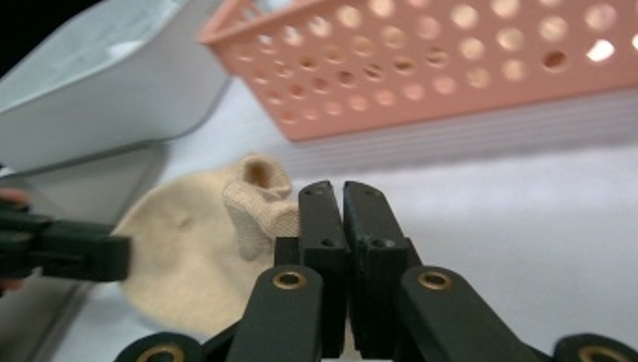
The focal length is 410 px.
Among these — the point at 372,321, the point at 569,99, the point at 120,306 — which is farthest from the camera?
the point at 120,306

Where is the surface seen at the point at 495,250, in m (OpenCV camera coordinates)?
(0.066, 0.026, 0.154)

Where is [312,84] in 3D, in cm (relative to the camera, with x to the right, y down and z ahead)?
(-0.4, -5.0, 21.5)

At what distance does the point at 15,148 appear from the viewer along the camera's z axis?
1.305ft

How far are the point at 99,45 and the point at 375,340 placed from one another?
1.780ft

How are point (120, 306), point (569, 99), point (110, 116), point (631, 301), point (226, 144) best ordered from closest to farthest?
1. point (631, 301)
2. point (569, 99)
3. point (120, 306)
4. point (226, 144)
5. point (110, 116)

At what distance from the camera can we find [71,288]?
0.812 ft

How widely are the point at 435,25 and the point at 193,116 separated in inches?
8.52

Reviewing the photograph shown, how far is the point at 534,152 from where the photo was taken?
0.18 meters

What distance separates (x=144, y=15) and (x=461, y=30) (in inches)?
18.55

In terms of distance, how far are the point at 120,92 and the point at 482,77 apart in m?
0.25

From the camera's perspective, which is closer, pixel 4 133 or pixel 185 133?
pixel 185 133

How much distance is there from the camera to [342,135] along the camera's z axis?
0.24 m

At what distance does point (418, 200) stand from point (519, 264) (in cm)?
5.2

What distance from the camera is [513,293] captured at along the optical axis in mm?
140

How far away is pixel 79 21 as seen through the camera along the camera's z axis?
0.55 metres

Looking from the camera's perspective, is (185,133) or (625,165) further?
(185,133)

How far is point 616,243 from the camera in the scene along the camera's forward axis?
13.7cm

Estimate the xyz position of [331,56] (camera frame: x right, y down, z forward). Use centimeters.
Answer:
(0.6, -6.0, 20.0)

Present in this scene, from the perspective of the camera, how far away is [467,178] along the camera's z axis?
0.599ft

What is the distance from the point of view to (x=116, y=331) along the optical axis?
21.2cm

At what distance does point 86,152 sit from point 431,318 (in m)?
0.40

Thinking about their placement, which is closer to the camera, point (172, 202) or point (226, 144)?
point (172, 202)
